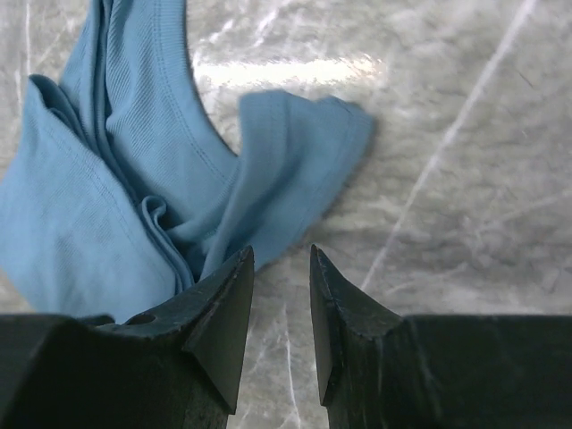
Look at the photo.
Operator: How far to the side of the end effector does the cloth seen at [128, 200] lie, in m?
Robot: Left 0.098 m
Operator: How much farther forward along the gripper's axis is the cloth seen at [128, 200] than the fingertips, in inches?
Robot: Approximately 2.5 in
